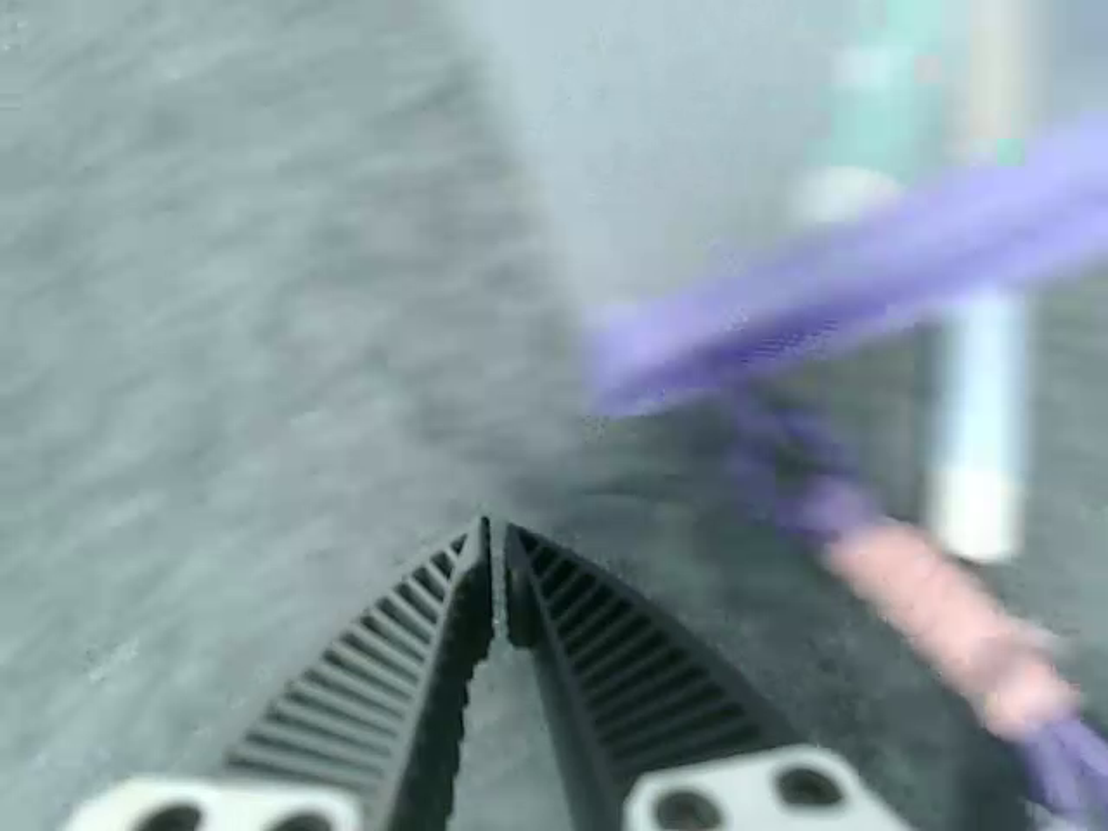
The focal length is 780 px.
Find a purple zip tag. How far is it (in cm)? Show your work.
Pixel: (994, 225)
Opposite edges: (839, 227), (879, 334)
Size in pixels = √((879 - 839)² + (334 - 227)²) = 114 px
True size ≈ 2.4 cm
Depth = focal length × true size / size in pixels = 780 × 2.4 / 114 = 16.4 cm
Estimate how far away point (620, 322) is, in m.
0.16
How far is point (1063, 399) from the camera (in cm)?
15.1
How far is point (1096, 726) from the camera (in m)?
0.14
